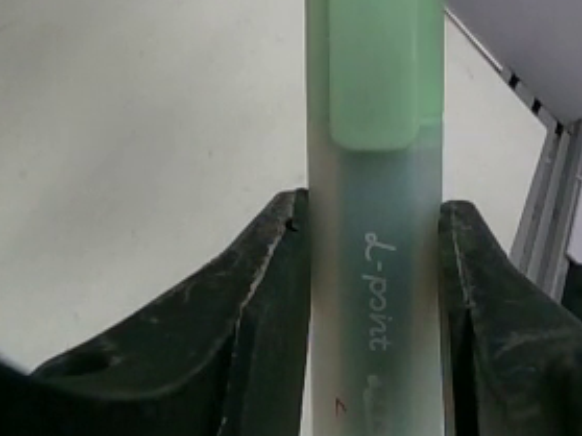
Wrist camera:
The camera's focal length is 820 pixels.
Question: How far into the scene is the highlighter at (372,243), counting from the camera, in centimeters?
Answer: 13.8cm

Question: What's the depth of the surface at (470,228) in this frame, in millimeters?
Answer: 123mm

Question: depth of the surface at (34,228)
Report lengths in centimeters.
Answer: 33.2cm

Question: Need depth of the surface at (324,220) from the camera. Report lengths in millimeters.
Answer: 140mm

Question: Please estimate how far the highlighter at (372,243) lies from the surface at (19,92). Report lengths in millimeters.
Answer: 254mm

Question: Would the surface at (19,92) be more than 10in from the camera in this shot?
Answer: Yes

